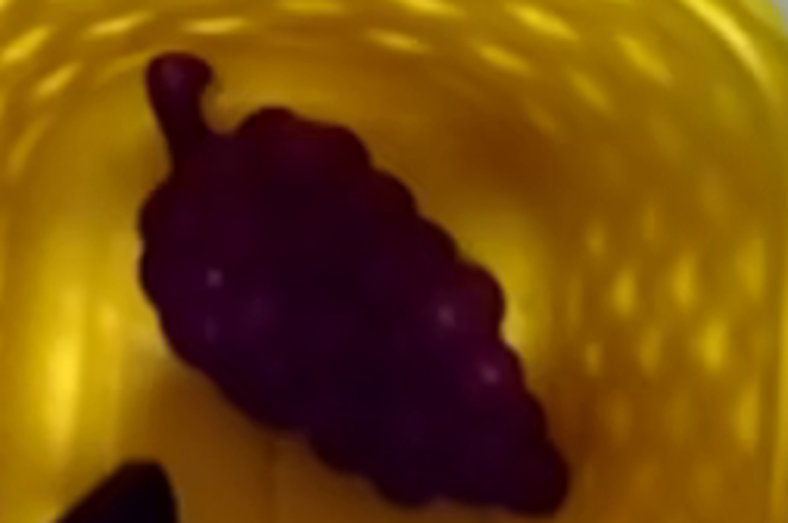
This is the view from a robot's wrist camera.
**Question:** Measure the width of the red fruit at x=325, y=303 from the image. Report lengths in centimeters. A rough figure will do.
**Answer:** 6 cm

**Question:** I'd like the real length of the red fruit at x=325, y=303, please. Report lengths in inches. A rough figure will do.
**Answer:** 5 in

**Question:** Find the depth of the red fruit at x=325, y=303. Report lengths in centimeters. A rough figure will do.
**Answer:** 25 cm

